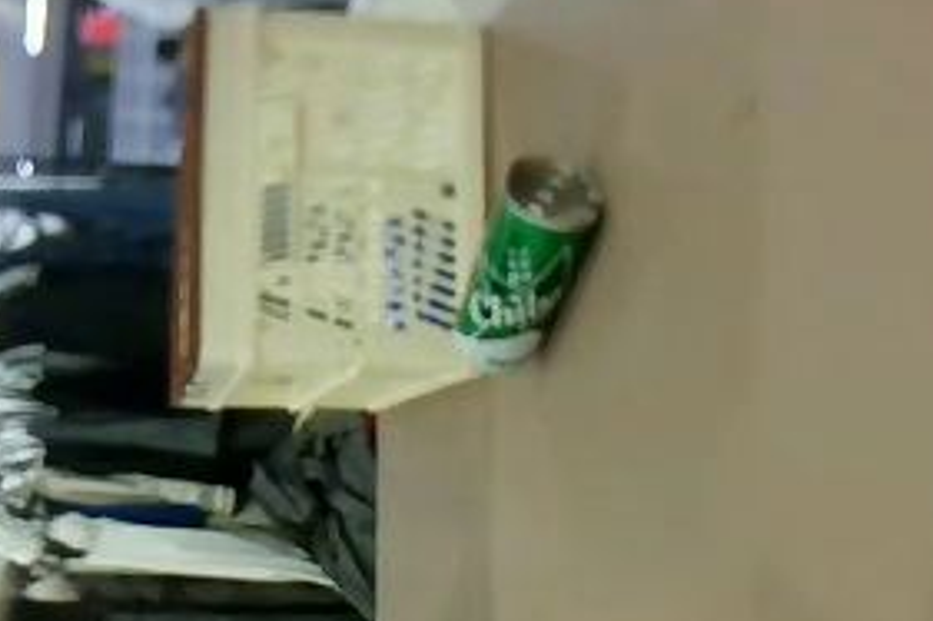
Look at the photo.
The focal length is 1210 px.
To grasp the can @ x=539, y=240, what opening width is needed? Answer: Roughly 5.1 centimetres.
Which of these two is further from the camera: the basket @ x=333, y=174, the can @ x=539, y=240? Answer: The basket is further away.
